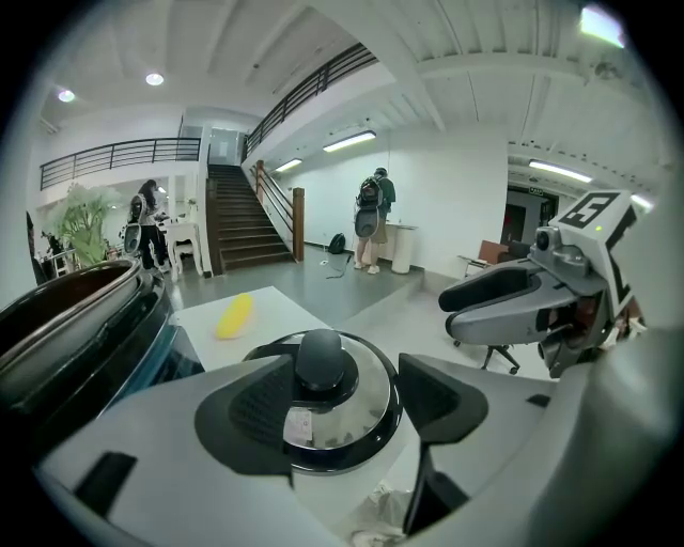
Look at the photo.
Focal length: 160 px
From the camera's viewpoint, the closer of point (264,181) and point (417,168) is point (417,168).
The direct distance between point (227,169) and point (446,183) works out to 6.01 m.
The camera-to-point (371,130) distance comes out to 2.06 m.
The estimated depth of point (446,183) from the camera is 2.05 m.
